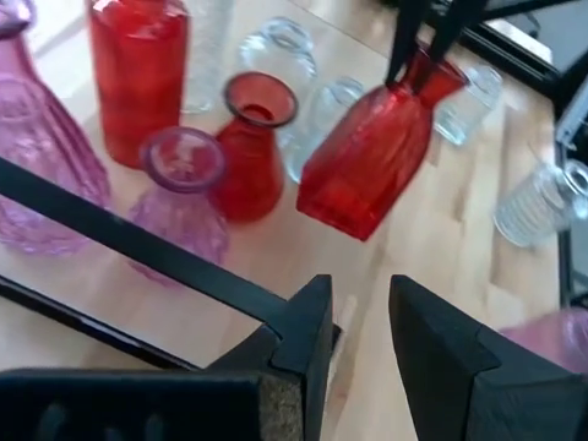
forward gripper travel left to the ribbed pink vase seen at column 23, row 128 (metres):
0.09
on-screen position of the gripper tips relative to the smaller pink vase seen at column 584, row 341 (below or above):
above
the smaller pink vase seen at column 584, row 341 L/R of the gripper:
right
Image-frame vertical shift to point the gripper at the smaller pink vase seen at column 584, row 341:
down
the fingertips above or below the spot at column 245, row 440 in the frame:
above
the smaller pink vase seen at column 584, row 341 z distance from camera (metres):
0.29
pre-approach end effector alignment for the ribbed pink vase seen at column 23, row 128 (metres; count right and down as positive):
-0.15, -0.03
